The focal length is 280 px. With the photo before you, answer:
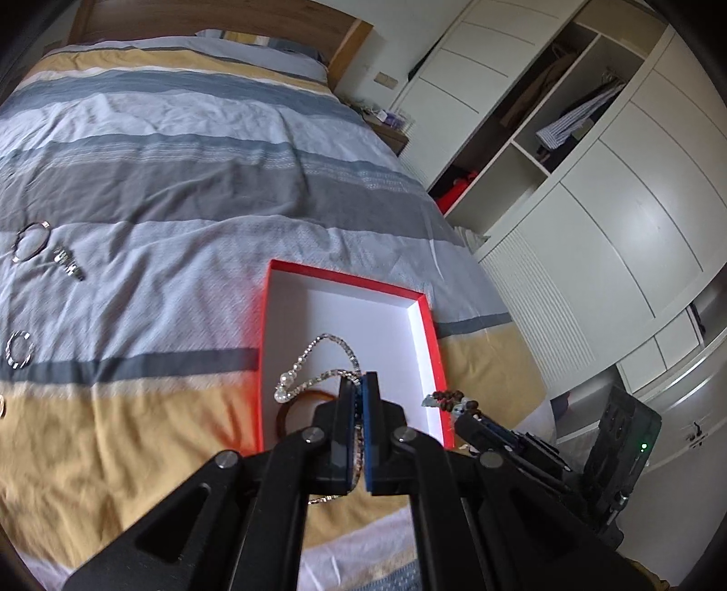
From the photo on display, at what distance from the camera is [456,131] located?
4.137 ft

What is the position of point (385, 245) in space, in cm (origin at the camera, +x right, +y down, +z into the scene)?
(4.1, -9.9, 44.4)

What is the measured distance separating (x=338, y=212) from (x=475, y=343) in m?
0.307

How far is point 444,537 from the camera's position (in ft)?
0.135

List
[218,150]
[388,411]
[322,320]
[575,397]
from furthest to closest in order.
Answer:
[575,397] → [218,150] → [322,320] → [388,411]

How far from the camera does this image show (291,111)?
66.9 centimetres

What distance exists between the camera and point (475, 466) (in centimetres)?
6.5

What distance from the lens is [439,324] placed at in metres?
0.400

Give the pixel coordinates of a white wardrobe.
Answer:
[614,227]

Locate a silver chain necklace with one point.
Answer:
[318, 359]

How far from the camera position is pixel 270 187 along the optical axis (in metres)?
0.400

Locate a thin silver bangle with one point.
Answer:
[32, 241]

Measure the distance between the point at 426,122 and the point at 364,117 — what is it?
387 mm

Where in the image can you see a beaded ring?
[21, 348]

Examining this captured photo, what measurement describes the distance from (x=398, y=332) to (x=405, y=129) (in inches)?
67.83

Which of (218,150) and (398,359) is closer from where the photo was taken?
(398,359)

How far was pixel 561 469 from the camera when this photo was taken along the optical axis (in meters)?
0.153

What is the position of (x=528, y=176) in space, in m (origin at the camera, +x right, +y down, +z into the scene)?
(1.006, -0.775, 1.311)

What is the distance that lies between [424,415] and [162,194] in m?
0.448

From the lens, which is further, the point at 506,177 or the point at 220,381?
the point at 506,177

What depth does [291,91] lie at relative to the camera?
2.668 feet
